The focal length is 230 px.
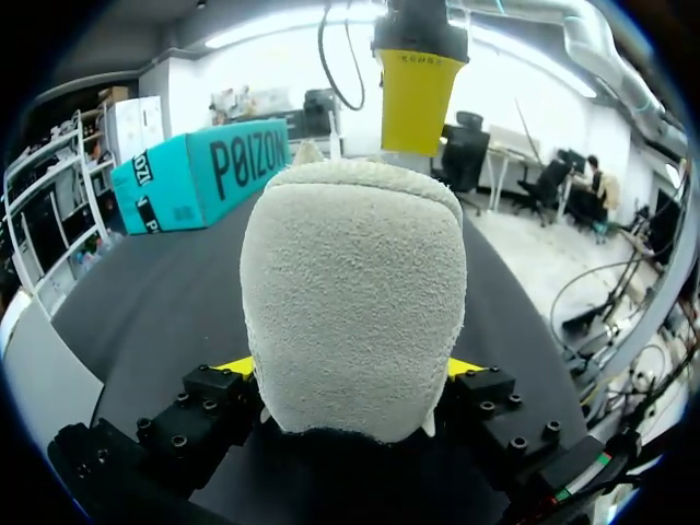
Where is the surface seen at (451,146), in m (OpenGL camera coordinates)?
(0.917, 1.138, -1.775)

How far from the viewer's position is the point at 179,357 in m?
0.128

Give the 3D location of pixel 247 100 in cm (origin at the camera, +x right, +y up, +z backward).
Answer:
(-143.7, 233.8, -231.7)

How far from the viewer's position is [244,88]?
220.6 cm

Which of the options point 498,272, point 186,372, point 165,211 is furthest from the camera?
point 165,211

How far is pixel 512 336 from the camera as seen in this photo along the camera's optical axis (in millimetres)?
143

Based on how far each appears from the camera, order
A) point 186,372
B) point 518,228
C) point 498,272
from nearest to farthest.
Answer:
point 186,372 → point 498,272 → point 518,228

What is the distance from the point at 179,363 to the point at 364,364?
152 millimetres

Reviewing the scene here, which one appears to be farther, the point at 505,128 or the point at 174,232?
the point at 505,128

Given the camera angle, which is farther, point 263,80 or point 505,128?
point 505,128

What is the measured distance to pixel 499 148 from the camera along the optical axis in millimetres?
2328

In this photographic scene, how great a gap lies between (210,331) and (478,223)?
96.16 inches

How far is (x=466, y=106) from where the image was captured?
7.419 feet

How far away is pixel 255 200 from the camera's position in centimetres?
40.0

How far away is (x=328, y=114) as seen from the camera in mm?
2178

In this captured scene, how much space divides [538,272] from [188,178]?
6.888 feet

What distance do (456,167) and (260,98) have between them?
2.506 metres

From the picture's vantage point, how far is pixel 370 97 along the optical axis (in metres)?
2.277

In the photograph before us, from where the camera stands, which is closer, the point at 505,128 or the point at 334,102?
the point at 334,102

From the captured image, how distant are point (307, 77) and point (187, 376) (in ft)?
10.364

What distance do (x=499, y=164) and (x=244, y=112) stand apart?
12.021 ft

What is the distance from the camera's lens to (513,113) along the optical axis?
7.088ft

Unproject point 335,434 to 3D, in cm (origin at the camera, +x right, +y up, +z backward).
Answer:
(-0.5, -5.5, -6.2)
